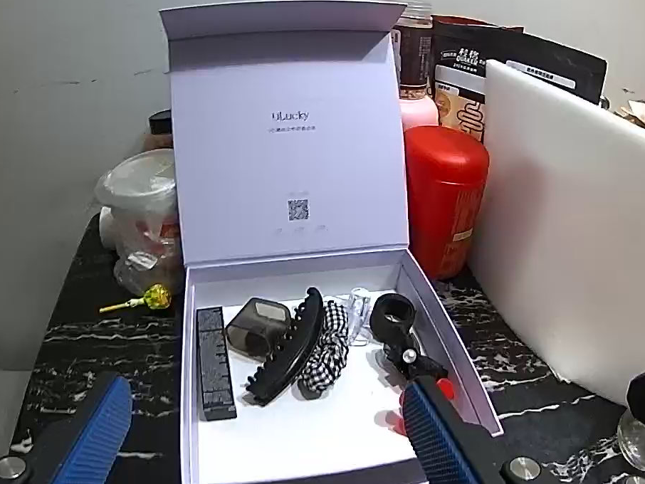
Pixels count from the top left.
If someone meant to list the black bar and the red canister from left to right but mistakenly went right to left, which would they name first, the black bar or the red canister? the red canister
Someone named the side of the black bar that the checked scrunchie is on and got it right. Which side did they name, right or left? right
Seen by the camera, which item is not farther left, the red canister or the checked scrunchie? the red canister
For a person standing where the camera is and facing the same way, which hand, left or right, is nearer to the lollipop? left
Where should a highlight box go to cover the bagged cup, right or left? left
